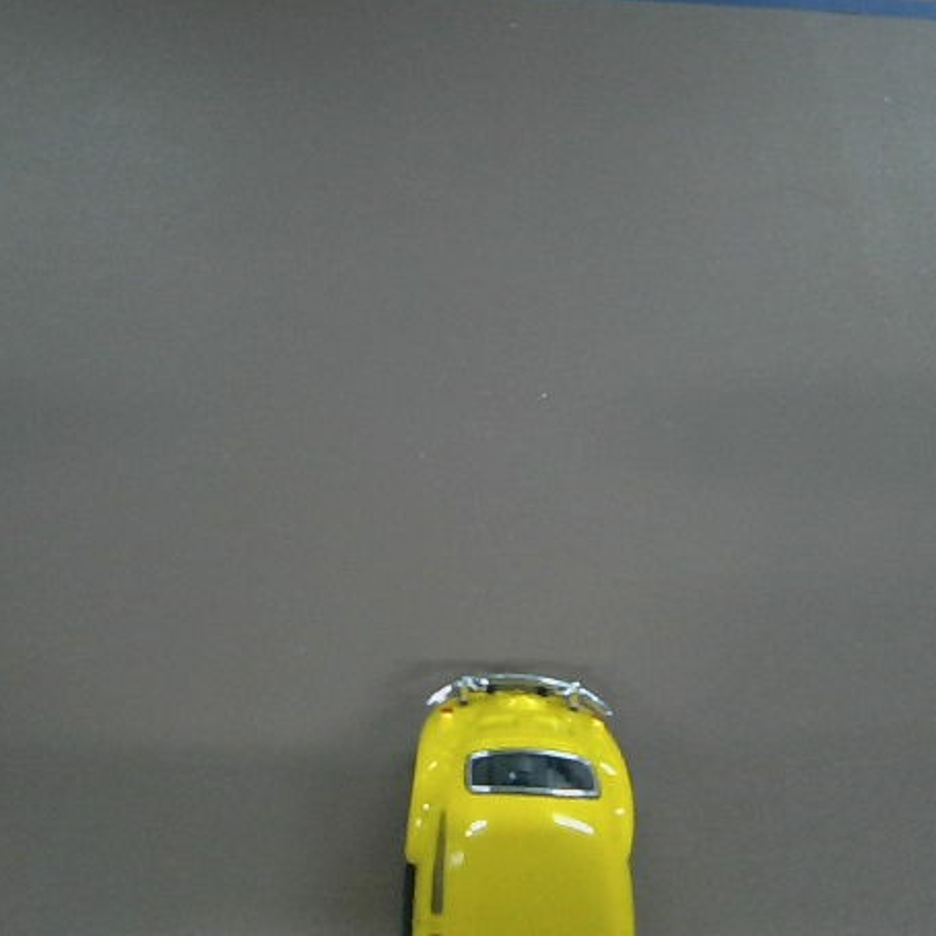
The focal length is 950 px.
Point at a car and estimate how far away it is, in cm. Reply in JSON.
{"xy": [522, 796], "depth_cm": 18.6}
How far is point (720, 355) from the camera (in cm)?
27.3
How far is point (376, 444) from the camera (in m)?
0.254
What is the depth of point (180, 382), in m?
0.258
